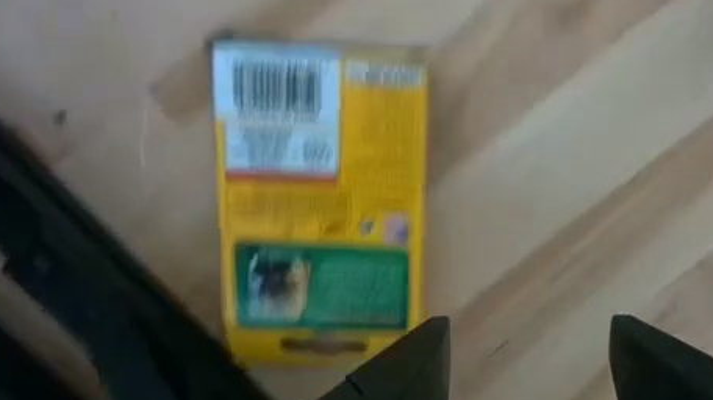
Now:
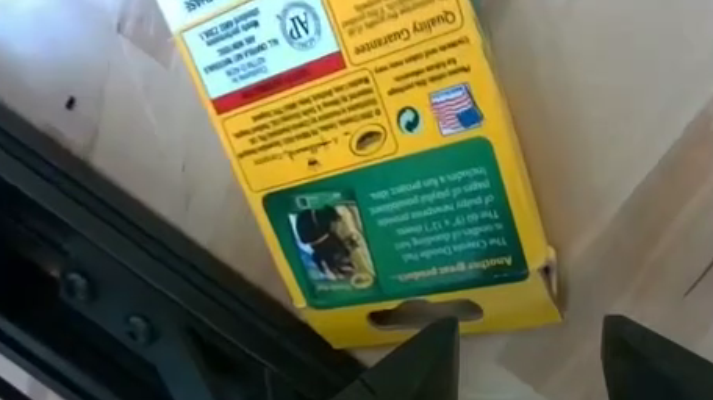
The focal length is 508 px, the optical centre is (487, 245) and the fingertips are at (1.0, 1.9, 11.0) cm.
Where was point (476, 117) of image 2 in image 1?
[405, 239]
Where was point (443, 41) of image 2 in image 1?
[402, 193]
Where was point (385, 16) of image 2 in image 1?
[374, 168]
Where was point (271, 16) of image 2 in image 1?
[299, 142]
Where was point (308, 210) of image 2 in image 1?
[268, 259]
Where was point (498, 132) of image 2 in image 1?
[414, 250]
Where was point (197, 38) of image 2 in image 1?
[237, 134]
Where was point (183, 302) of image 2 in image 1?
[132, 296]
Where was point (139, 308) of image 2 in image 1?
[98, 293]
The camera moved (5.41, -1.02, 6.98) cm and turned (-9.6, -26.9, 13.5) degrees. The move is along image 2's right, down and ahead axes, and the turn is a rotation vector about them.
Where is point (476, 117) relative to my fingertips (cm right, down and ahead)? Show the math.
Match in image 1: (405, 239)
Lens distortion: small
With the camera's turn undone = (405, 239) rotated by (9.6, 26.9, -13.5) degrees = (638, 141)
Shift in x = 638 − 476 = 162 px
Pixels from centre = 638 − 487 = 151 px
Depth = (focal length × move right − pixels from centre × move ahead) ÷ shift = (508 × 5.41 − 151 × 6.98) ÷ 162 = (2748.28 − 1053.98) ÷ 162 = 1694.3 ÷ 162 = 10.5 cm
Right of the camera = (x − centre x) × depth ÷ focal length = (476 − 487) × 10.5 ÷ 508 = -0.2 cm
Down from the camera = (y − centre y) × depth ÷ focal length = (117 − 245) × 10.5 ÷ 508 = -2.6 cm
From the fingertips = (right, down, depth) − fingertips = (-0.2, -2.6, 10.5) − (1.0, 1.9, 11.0) = (-1.2, -4.5, -0.5) cm
Would closing now pinch that exact spot? no
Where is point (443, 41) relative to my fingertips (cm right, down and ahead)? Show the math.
Match in image 1: (402, 193)
Lens distortion: small
With the camera's turn undone = (402, 193) rotated by (9.6, 26.9, -13.5) degrees = (624, 94)
Shift in x = 624 − 443 = 181 px
Pixels from centre = 624 − 487 = 137 px
Depth = (focal length × move right − pixels from centre × move ahead) ÷ shift = (508 × 5.41 − 137 × 6.98) ÷ 181 = (2748.28 − 956.26) ÷ 181 = 1792.02 ÷ 181 = 9.9 cm
Right of the camera = (x − centre x) × depth ÷ focal length = (443 − 487) × 9.9 ÷ 508 = -0.9 cm
Down from the camera = (y − centre y) × depth ÷ focal length = (41 − 245) × 9.9 ÷ 508 = -4.0 cm
From the fingertips = (right, down, depth) − fingertips = (-0.9, -4.0, 9.9) − (1.0, 1.9, 11.0) = (-1.9, -5.9, -1.1) cm
Would closing now pinch that exact spot? no
